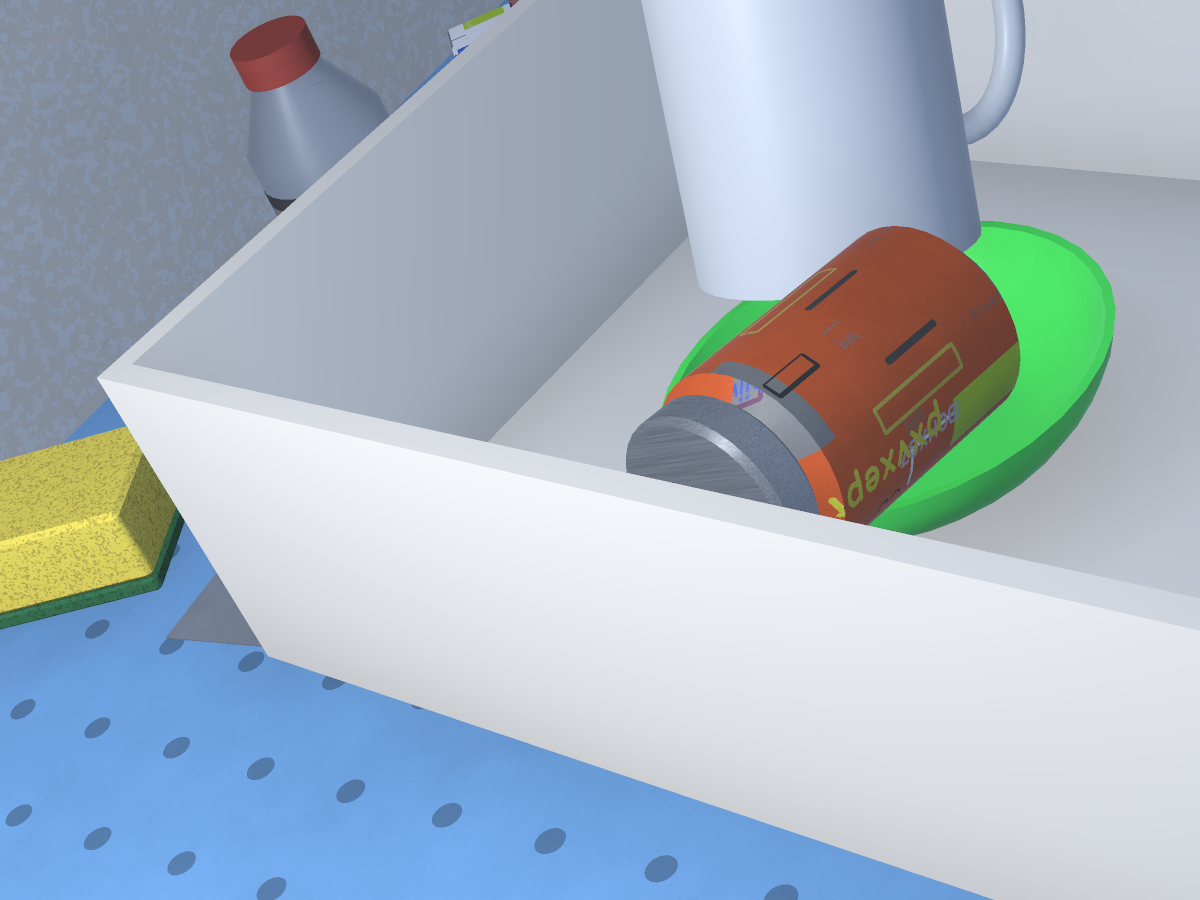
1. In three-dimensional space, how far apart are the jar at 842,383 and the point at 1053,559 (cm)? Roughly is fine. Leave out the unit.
10
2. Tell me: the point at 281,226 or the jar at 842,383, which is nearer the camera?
jar at 842,383
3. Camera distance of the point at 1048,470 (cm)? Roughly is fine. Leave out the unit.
74
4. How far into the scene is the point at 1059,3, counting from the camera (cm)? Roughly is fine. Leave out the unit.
82
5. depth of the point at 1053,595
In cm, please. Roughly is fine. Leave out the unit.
52
